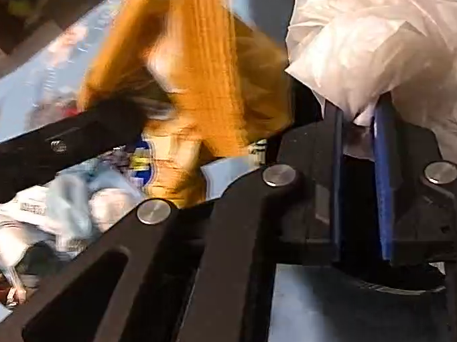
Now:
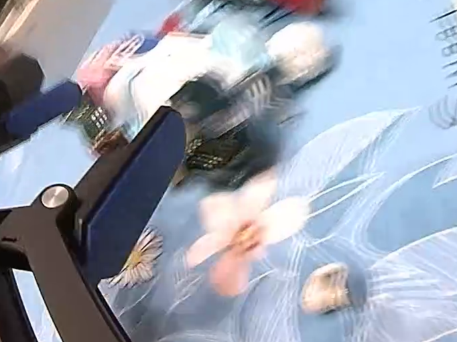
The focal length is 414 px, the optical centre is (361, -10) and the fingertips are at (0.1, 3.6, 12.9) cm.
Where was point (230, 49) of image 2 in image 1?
[57, 215]
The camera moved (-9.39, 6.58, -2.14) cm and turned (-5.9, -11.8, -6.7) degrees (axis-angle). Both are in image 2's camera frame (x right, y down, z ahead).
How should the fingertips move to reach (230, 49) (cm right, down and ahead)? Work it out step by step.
Match in image 1: (57, 215)
Lens distortion: too large to triangulate
Estimated depth ≈ 27.4 cm
Right of the camera ≈ -9.1 cm
Down from the camera ≈ 4.1 cm
From the fingertips = (right, down, depth) - fingertips = (-9.1, 4.1, 27.4) - (0.1, 3.6, 12.9) = (-9.2, 0.5, 14.5) cm
Would the fingertips close on that exact spot? no
